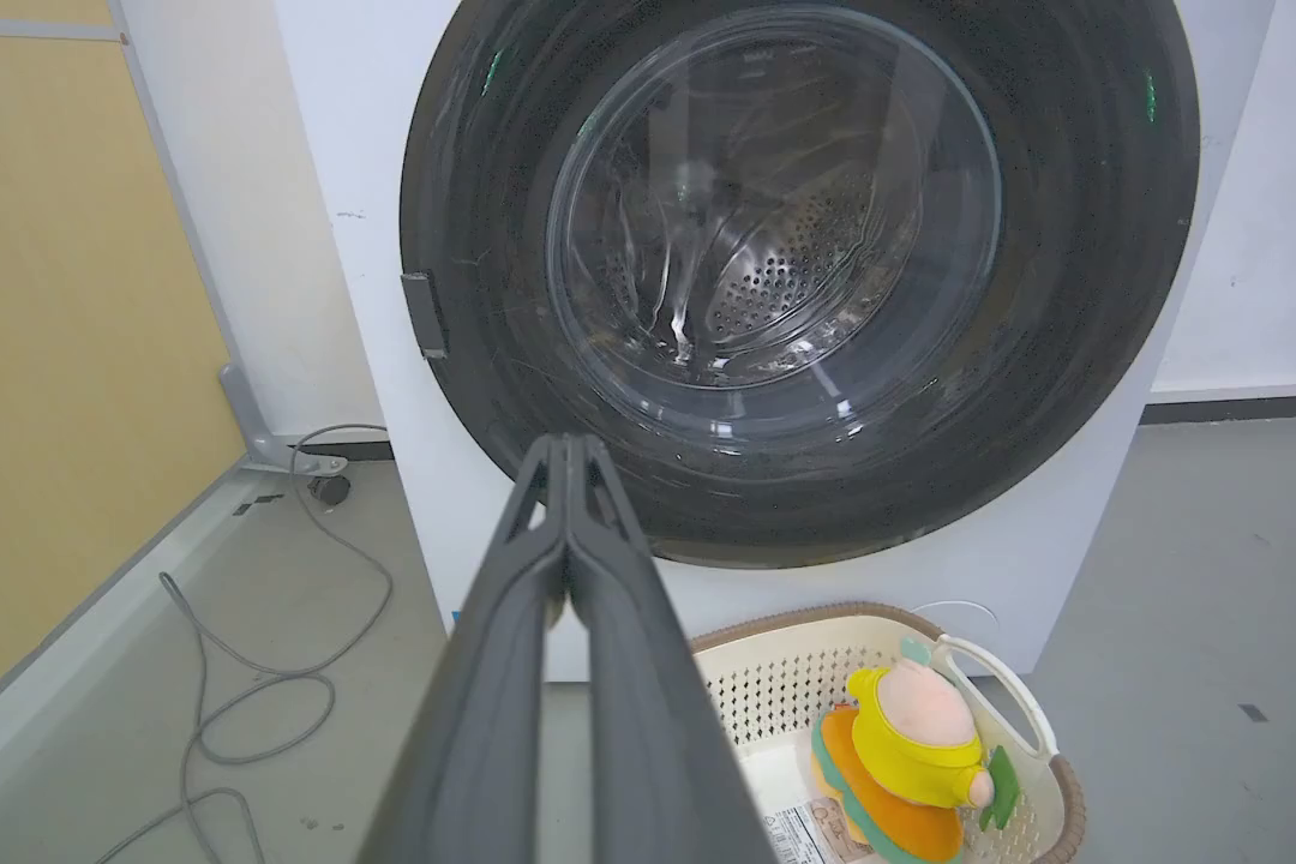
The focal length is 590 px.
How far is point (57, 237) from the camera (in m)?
0.740
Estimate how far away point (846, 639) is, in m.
0.548
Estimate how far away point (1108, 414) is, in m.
0.441
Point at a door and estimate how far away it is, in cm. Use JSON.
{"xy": [1090, 289], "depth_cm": 36.3}
